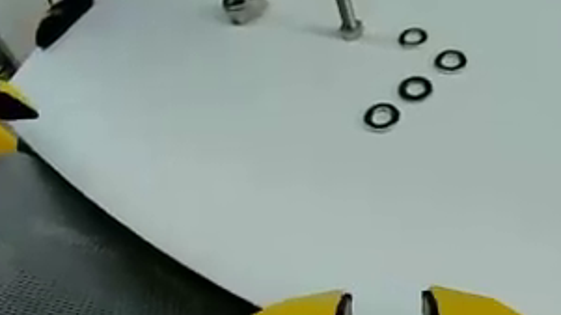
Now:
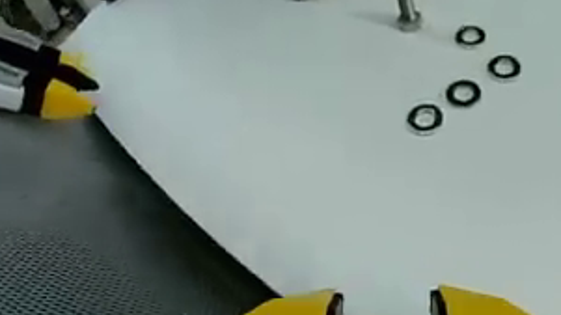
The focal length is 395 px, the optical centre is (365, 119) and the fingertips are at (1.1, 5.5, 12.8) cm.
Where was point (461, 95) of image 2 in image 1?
[413, 91]
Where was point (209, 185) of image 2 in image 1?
[165, 206]
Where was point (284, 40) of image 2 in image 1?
[226, 61]
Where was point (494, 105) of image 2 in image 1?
[447, 97]
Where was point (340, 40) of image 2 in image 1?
[283, 55]
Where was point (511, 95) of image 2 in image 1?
[462, 87]
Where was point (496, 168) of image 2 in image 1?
[458, 155]
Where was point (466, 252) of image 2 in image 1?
[438, 245]
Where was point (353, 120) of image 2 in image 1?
[307, 128]
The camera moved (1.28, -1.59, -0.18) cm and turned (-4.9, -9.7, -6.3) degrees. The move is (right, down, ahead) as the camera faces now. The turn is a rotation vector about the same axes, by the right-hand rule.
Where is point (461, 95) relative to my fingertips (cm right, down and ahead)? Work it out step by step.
In image 1: (413, 91)
Lens distortion: small
Corrected for the turn = (413, 91) rotated by (4.9, 9.7, 6.3) degrees = (489, 65)
Parallax in y = 65 − 95 = -30 px
Pixels from centre = 65 − 119 = -54 px
Depth = (focal length × move down − pixels from centre × move ahead) ÷ parallax = (395 × (-1.59) − (-54) × (-0.18)) ÷ (-30) = (-628.05 − 9.72) ÷ (-30) = -637.77 ÷ (-30) = 21.3 cm
Right of the camera = (x − centre x) × depth ÷ focal length = (461 − 365) × 21.3 ÷ 395 = 5.2 cm
Down from the camera = (y − centre y) × depth ÷ focal length = (95 − 119) × 21.3 ÷ 395 = -1.3 cm
From the fingertips = (right, down, depth) − fingertips = (5.2, -1.3, 21.3) − (1.1, 5.5, 12.8) = (4.1, -6.8, 8.5) cm
Would closing now pinch that exact spot? no
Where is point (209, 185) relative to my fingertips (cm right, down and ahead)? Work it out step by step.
In image 1: (165, 206)
Lens distortion: too large to triangulate
Depth by eye ≈ 22.4 cm
Right of the camera ≈ -9.5 cm
Down from the camera ≈ 4.0 cm
From the fingertips = (right, down, depth) − fingertips = (-9.5, 4.0, 22.4) − (1.1, 5.5, 12.8) = (-10.6, -1.5, 9.6) cm
Would closing now pinch that exact spot? no
